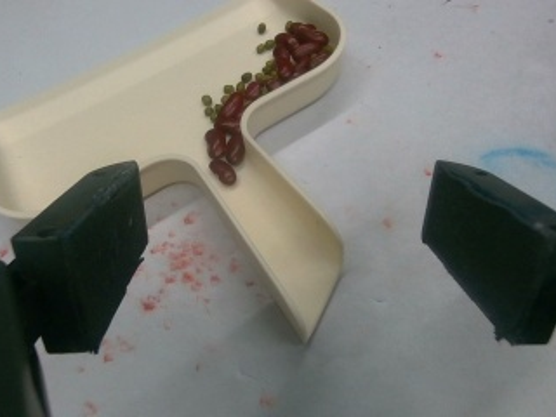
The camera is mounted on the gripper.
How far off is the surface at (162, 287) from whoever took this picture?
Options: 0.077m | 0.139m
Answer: 0.139m
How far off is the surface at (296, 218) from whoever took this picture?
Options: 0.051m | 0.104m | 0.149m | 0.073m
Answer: 0.149m
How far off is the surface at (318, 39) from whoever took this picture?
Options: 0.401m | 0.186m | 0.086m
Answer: 0.186m
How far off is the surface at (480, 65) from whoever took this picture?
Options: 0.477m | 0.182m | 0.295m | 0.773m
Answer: 0.182m
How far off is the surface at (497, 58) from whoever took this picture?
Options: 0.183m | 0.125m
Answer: 0.183m
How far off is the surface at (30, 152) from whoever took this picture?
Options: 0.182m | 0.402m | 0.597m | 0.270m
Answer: 0.182m
